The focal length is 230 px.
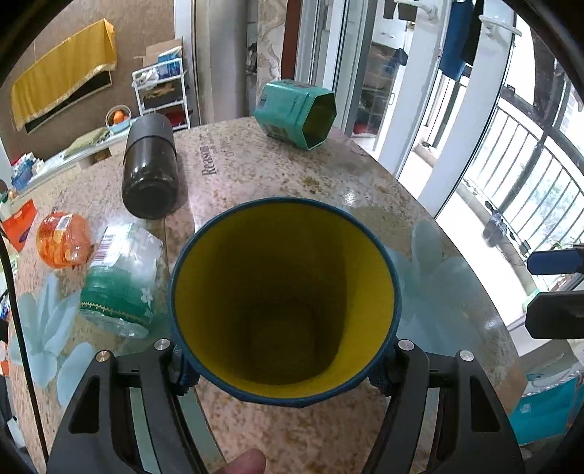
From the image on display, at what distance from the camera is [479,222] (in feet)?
4.808

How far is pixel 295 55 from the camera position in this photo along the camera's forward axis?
1059 millimetres

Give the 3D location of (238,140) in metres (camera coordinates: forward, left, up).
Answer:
(0.344, 0.082, 0.173)

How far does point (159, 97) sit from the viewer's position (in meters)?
1.019

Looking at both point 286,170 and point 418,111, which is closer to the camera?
point 286,170

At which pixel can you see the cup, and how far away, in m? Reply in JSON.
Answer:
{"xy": [285, 295], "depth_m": 0.127}

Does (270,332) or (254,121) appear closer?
(270,332)

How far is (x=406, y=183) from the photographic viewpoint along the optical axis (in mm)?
1664

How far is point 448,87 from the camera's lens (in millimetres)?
1457

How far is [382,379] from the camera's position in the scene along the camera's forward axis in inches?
2.41

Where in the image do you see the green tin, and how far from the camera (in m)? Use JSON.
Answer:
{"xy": [298, 113], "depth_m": 0.271}

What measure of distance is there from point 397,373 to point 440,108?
9.075 ft

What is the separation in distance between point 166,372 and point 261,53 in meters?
1.476

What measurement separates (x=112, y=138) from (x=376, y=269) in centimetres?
172.0

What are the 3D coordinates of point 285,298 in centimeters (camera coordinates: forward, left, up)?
(12.8, 0.1, -3.3)

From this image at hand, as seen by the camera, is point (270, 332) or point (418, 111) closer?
point (270, 332)

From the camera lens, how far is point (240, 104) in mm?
1330

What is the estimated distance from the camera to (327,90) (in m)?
0.278

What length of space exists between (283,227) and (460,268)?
0.255 metres
